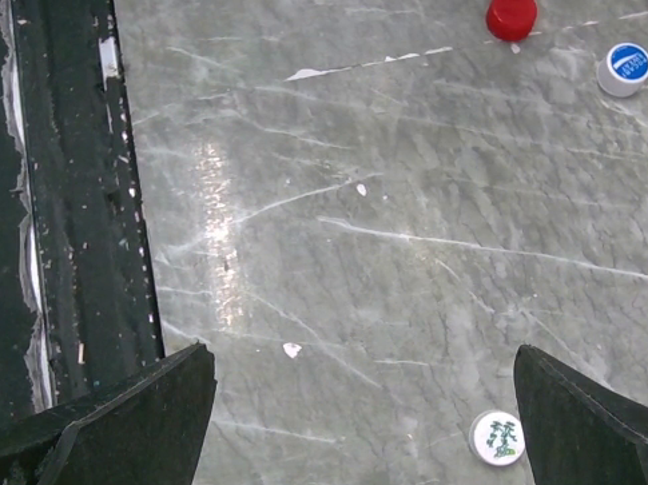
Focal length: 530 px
Say whether the white cap seen at x=625, y=68 is less than 0.1 metres from the pincer tips.
No.
Give the straight-line distance between the red cap seen at x=512, y=12 and the tool tip. Use meters. No need to be exact. Reply in plain English.
About 0.29 metres from the red cap seen at x=512, y=12.
